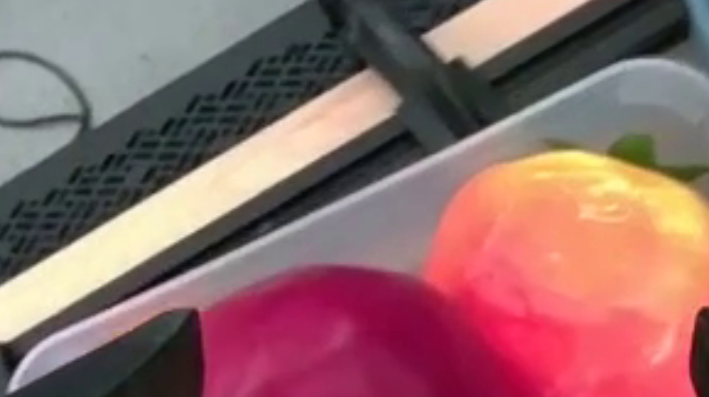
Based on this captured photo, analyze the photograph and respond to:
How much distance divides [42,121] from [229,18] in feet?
1.097

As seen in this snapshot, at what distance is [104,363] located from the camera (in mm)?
88

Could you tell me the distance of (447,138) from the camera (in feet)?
0.724

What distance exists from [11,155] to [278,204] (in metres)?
1.129

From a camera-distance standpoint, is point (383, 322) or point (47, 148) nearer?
point (383, 322)

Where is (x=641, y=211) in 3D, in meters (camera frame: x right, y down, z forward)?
(0.058, 0.003, 0.160)

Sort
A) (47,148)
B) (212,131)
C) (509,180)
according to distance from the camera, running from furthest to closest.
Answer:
1. (47,148)
2. (212,131)
3. (509,180)

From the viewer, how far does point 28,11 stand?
130.5cm

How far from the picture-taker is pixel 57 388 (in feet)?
0.265

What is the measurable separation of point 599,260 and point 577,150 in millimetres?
28

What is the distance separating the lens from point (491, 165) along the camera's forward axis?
18.3 cm

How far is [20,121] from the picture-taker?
1260mm

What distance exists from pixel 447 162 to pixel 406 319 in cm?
5.2

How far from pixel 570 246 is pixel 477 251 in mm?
19

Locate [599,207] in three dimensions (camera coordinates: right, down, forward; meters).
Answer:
(0.050, 0.002, 0.162)

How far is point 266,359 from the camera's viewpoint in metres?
0.132

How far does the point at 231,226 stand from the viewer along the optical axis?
0.245 metres

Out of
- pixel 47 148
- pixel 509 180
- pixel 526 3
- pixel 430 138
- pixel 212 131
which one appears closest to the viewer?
pixel 509 180

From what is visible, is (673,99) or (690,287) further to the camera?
(673,99)

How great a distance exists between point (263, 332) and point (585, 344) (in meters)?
0.062

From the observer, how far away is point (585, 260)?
0.157 m

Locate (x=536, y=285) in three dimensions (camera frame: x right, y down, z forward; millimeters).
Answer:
(36, 17, 158)
